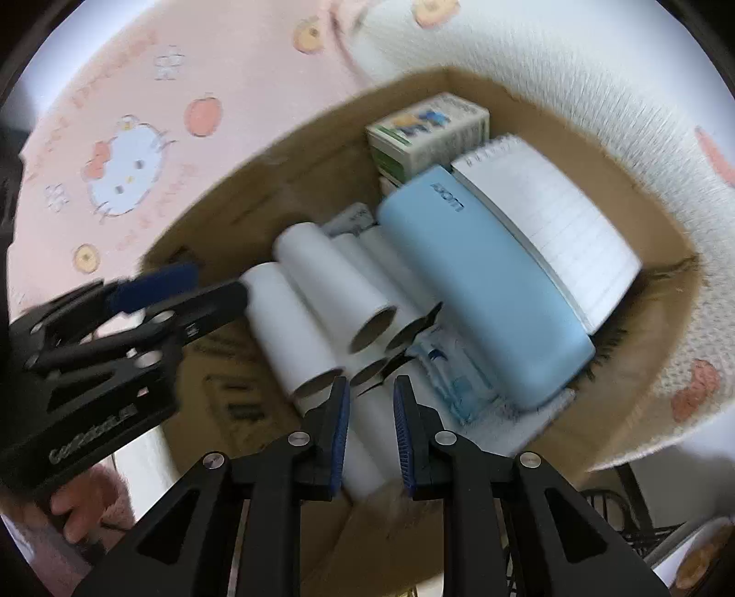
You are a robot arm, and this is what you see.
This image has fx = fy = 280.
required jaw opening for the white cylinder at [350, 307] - 0.041 m.
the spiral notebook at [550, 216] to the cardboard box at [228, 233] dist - 0.230 m.
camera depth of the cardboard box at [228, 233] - 0.194 m.
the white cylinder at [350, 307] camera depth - 0.179 m.
